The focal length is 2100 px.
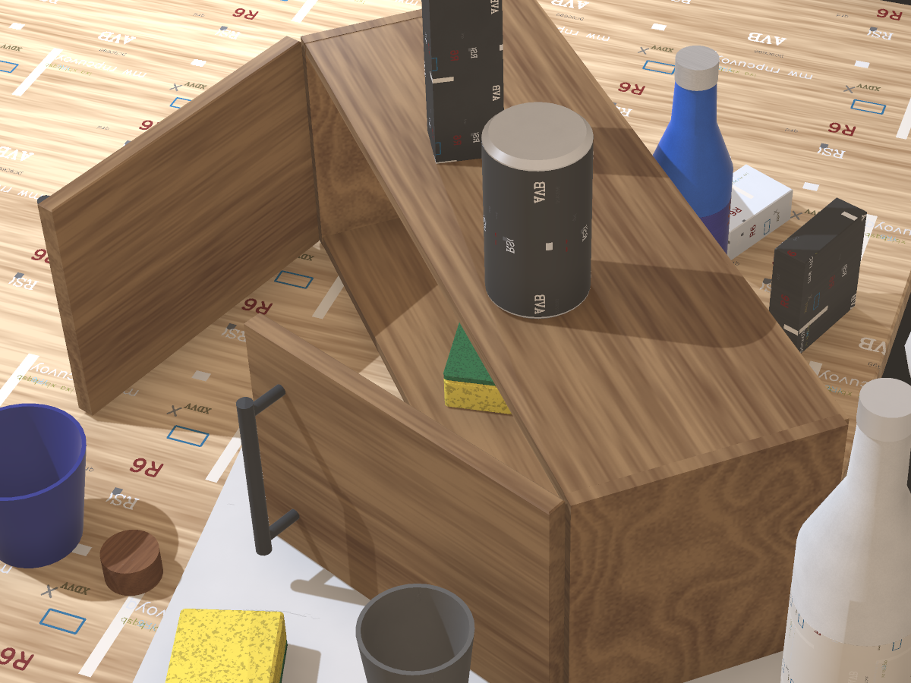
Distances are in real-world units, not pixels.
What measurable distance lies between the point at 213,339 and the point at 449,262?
0.305 m

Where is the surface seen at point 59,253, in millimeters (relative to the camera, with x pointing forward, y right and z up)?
(1414, -267, 60)

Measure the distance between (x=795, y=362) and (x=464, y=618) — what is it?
25.0cm

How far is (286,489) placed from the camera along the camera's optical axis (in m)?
1.376

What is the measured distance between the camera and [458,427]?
1.485 metres

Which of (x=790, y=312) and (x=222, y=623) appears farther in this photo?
(x=790, y=312)

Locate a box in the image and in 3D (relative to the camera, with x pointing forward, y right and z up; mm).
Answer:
(818, 272), at (1508, 261, 49)

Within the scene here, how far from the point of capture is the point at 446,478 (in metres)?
1.228

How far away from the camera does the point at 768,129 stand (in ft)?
5.772

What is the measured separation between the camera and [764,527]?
125.0cm

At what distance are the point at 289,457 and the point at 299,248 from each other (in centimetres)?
32.5

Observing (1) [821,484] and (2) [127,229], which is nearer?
(1) [821,484]

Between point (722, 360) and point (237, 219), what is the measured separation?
1.477 feet

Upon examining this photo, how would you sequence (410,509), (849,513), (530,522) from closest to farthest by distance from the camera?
(849,513) → (530,522) → (410,509)

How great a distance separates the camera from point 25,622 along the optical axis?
1.376 meters

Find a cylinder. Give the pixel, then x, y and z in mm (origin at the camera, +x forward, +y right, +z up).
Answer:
[131, 562], at (1383, -214, -146)

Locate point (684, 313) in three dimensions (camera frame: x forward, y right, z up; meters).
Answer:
(1.295, 0.141, 0.017)

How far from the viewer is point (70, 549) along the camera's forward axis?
4.658ft

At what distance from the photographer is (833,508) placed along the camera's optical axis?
1.124m
